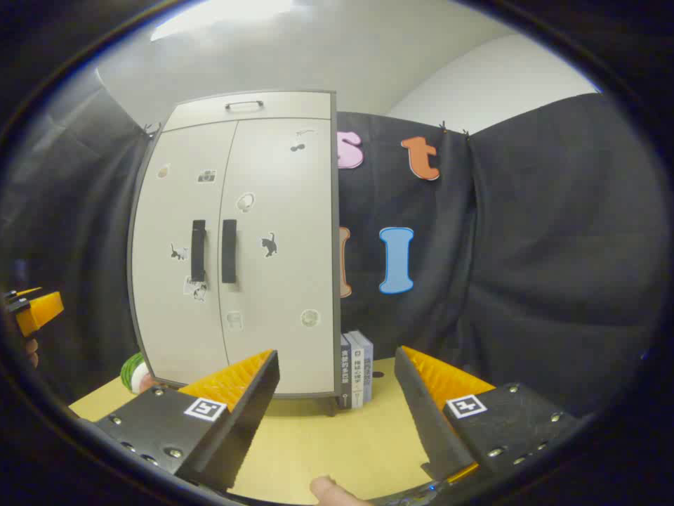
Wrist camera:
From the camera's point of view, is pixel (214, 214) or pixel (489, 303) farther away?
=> Pixel (489, 303).
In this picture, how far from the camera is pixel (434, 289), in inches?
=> 40.5 inches.
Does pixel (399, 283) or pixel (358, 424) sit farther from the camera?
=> Pixel (399, 283).
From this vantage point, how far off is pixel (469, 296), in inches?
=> 39.7 inches.
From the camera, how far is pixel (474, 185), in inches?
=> 39.3 inches.
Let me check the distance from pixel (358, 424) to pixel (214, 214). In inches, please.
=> 33.0 inches.
